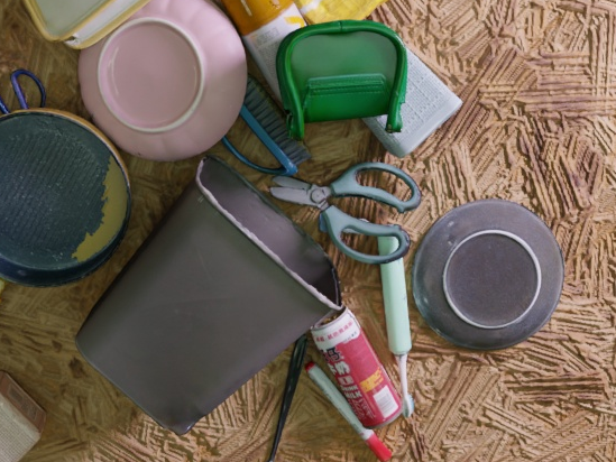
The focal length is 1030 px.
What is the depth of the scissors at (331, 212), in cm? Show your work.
Edges: (270, 192), (420, 192)
Actual span across the line of sight ≈ 16.6 cm
Span in pixels = 420 - 270 = 150 px
Depth = focal length × actual span / span in pixels = 1030 × 16.6 / 150 = 114.0 cm
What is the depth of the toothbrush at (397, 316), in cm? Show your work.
Edges: (388, 236), (406, 418)
Actual span across the line of sight ≈ 20.8 cm
Span in pixels = √((406 - 388)² + (418 - 236)²) = 183 px
Depth = focal length × actual span / span in pixels = 1030 × 20.8 / 183 = 117.1 cm
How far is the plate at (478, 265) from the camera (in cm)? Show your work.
Edges: (411, 274), (564, 274)
Actual span across the line of sight ≈ 17.4 cm
Span in pixels = 564 - 411 = 153 px
Depth = focal length × actual span / span in pixels = 1030 × 17.4 / 153 = 117.1 cm
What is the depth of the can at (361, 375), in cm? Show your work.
Edges: (329, 319), (387, 423)
Actual span across the line of sight ≈ 13.4 cm
Span in pixels = √((387 - 329)² + (423 - 319)²) = 119 px
Depth = focal length × actual span / span in pixels = 1030 × 13.4 / 119 = 116.0 cm
